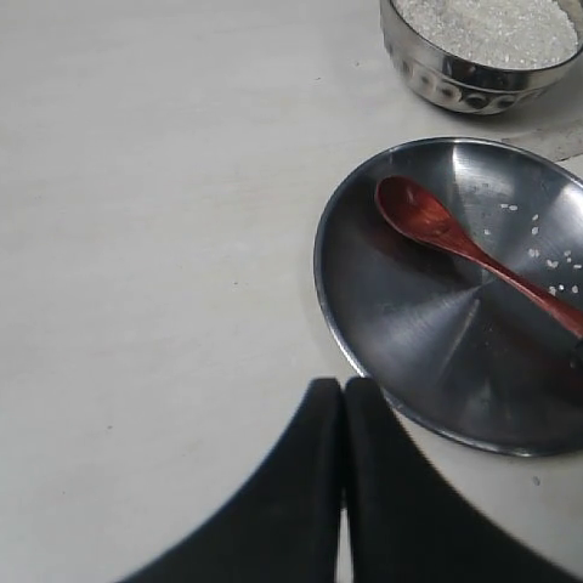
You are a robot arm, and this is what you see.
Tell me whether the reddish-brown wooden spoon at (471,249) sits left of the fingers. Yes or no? No
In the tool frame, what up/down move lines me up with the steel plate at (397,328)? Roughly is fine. 3 in down
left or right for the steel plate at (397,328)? Right
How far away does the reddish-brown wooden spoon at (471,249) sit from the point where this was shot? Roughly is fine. Approximately 14 in
